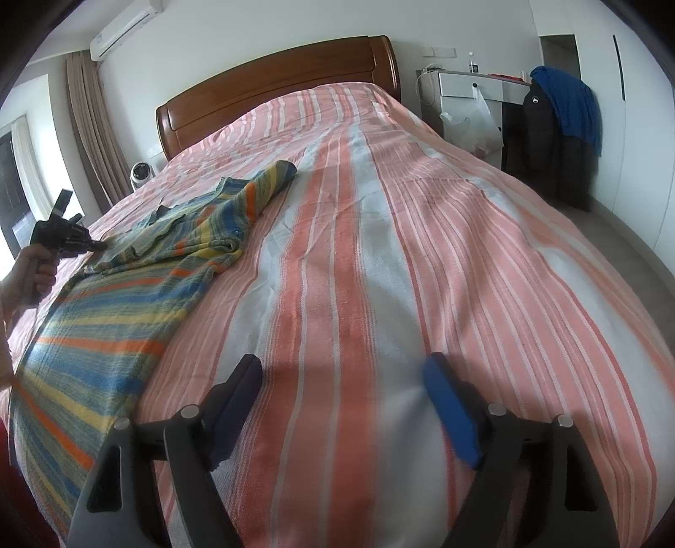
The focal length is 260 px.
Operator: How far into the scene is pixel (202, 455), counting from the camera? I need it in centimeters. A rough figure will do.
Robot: 5 centimeters
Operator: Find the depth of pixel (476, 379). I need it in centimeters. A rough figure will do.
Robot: 9 centimeters
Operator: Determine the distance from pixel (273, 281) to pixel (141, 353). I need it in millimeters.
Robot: 99 millimeters
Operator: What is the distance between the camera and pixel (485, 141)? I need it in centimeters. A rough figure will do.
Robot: 111 centimeters
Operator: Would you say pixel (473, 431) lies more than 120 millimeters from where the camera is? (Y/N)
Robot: N
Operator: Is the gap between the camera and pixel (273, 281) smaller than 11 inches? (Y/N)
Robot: Y
